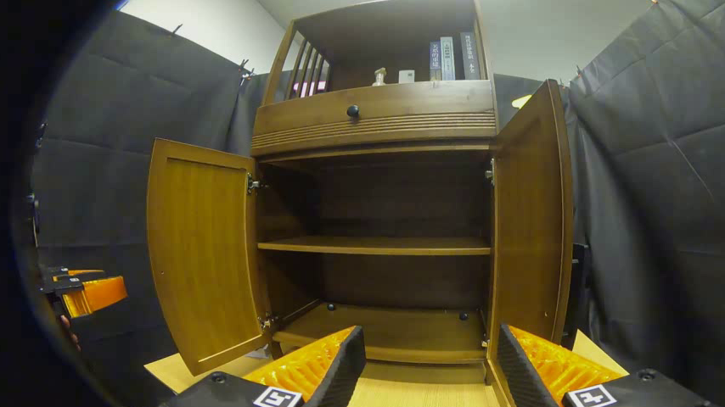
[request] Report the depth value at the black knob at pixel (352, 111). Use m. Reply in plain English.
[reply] The depth is 0.572 m.
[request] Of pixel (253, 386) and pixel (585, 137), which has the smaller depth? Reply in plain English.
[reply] That would be pixel (253, 386).
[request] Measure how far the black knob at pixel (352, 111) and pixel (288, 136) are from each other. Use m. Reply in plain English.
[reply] Best guess: 0.168 m.
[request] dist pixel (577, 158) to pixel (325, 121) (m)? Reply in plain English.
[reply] That's roughly 1.369 m.
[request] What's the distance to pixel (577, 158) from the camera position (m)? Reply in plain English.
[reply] 1.149 m or so.
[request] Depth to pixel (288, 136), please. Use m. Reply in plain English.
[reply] Approximately 0.621 m.
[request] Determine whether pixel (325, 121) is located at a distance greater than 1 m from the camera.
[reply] no
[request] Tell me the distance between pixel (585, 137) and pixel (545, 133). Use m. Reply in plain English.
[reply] ~1.353 m
